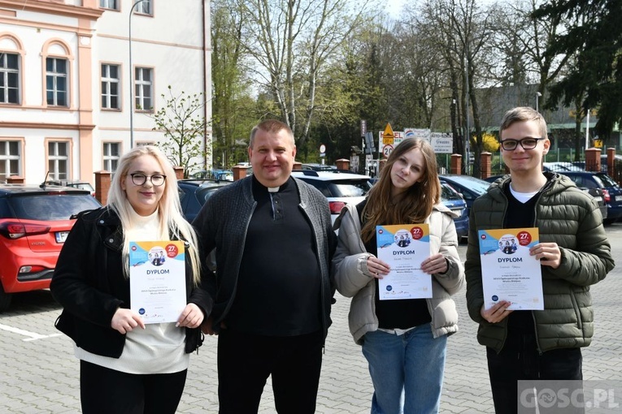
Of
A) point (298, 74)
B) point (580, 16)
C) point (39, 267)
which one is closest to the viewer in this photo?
point (39, 267)

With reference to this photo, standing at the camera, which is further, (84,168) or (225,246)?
(84,168)

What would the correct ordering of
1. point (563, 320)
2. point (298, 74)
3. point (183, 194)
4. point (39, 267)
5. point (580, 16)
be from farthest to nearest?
point (298, 74) → point (580, 16) → point (183, 194) → point (39, 267) → point (563, 320)

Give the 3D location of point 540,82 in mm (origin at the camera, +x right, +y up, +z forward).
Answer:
(14253, 7758, 43344)

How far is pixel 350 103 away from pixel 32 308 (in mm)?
34852

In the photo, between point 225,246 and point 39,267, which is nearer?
point 225,246

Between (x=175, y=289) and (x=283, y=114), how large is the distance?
132 feet

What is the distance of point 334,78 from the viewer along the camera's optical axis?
43.8 m

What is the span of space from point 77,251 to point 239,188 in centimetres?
90

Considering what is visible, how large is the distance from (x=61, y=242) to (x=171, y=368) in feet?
22.2

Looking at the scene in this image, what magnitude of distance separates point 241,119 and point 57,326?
4879 centimetres

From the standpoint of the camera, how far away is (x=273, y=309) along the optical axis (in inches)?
138

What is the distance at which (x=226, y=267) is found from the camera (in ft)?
11.6

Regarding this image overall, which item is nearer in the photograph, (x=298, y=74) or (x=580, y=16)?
(x=580, y=16)

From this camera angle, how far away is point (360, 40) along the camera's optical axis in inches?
1699

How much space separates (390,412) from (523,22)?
41.3 metres

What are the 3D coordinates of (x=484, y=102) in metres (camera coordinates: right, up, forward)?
(11.82, 7.10, 47.38)

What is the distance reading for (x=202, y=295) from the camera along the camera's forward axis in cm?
343

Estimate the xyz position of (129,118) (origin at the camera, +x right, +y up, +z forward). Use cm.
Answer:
(-952, 463, 3659)

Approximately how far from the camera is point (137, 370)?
3.21 metres

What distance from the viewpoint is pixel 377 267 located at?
352 centimetres

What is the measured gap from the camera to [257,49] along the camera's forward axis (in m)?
43.1

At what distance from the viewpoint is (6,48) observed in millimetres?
32188
